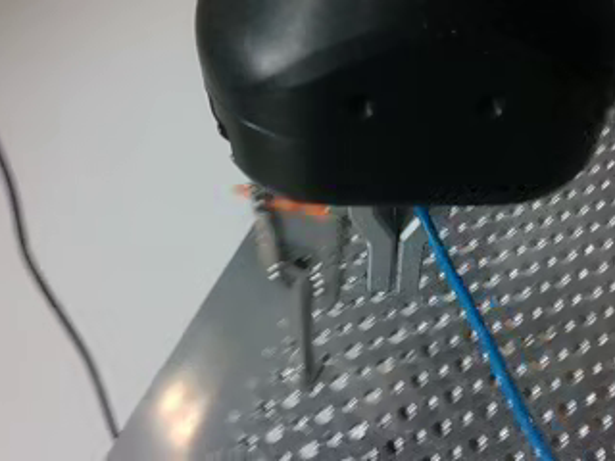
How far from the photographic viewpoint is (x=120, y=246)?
1.222 feet

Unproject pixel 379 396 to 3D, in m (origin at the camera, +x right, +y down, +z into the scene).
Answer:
(0.040, 0.091, 0.317)

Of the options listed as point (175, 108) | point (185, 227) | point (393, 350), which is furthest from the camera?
point (175, 108)

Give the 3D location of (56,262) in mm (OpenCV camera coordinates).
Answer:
(-151, 19, 367)

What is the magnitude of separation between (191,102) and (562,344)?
305 millimetres

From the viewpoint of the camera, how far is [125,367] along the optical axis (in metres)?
0.332

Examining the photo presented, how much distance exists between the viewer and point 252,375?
1.061 feet

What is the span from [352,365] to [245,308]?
7.2 cm

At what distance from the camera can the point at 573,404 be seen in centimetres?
31.2

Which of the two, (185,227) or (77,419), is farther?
(185,227)

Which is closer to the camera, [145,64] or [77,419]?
[77,419]

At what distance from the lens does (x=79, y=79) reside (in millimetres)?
453

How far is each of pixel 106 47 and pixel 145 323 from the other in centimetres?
24.4

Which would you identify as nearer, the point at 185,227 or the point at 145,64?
the point at 185,227

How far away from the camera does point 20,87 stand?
0.448m

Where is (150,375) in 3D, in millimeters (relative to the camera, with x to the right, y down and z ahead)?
(-86, 80, 329)

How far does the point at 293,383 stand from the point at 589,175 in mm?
253

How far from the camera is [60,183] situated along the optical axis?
0.400m

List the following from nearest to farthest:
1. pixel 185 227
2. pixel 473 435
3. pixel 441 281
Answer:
1. pixel 473 435
2. pixel 441 281
3. pixel 185 227

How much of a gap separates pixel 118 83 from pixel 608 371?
388 mm

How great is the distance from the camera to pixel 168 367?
327 millimetres

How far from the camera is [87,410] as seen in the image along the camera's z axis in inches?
12.68

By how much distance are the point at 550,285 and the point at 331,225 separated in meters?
0.142
